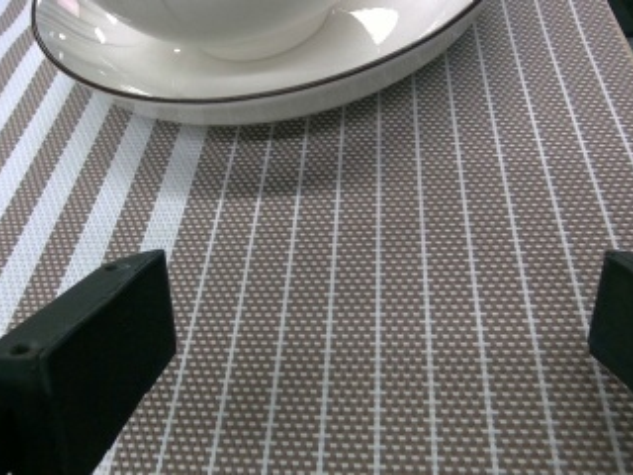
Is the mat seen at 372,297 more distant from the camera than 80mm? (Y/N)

Y

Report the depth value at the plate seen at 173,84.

171mm

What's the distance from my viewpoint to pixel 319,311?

116mm

